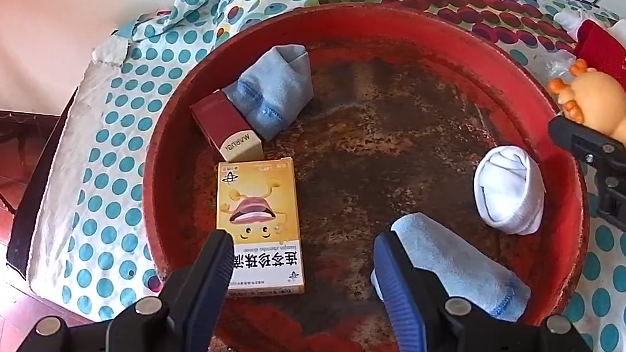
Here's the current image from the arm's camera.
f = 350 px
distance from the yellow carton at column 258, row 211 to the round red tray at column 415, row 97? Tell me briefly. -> It's about 17.2 cm.
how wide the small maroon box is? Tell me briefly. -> Best guess: 2.9 cm.
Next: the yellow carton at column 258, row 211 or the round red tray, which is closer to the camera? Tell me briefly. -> The yellow carton.
